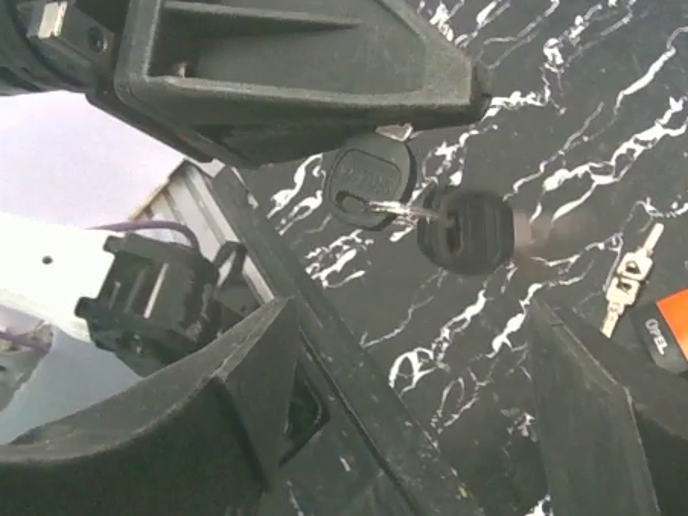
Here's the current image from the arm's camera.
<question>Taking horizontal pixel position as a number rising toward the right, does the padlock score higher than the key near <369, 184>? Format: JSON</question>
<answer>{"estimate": "yes"}</answer>
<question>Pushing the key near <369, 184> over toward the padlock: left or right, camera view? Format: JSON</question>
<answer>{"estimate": "right"}</answer>
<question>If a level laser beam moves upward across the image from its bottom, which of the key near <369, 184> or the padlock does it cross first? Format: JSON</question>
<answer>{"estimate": "the padlock"}</answer>
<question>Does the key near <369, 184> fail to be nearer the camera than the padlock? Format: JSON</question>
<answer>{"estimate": "no"}</answer>
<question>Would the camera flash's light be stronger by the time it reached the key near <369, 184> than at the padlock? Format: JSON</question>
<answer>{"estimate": "yes"}</answer>
